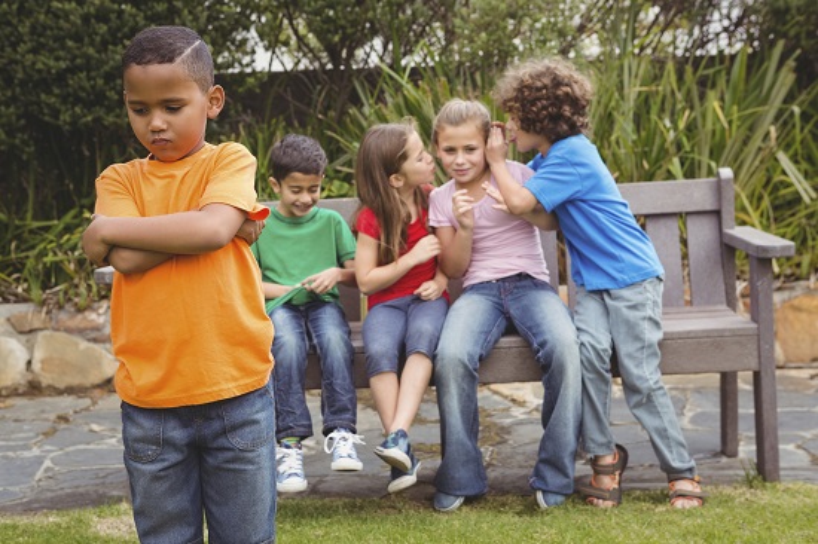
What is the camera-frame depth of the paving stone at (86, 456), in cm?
480.5
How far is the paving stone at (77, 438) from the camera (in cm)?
513.9
